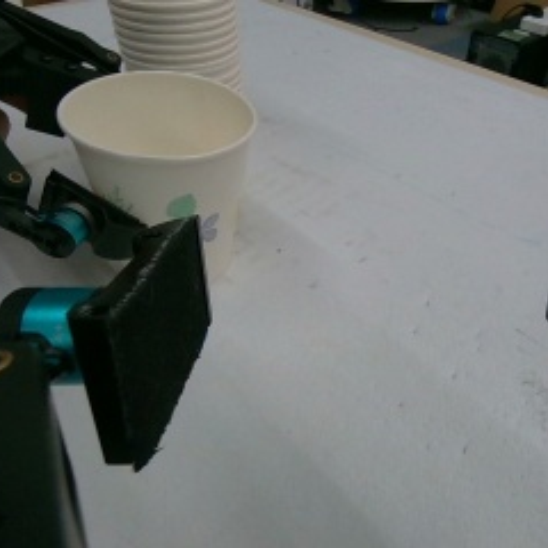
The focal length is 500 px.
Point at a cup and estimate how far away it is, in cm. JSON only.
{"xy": [160, 126], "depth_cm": 23.0}
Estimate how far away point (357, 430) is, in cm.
18.8
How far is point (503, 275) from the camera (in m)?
0.256
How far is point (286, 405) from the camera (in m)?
0.194
